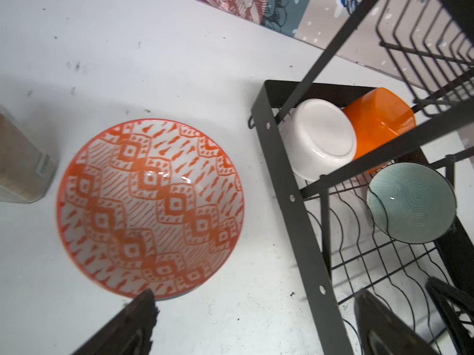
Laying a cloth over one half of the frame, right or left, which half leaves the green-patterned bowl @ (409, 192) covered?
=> Right
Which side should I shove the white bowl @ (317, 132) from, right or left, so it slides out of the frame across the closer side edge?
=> Left
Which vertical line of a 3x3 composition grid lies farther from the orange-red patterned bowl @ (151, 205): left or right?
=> Right
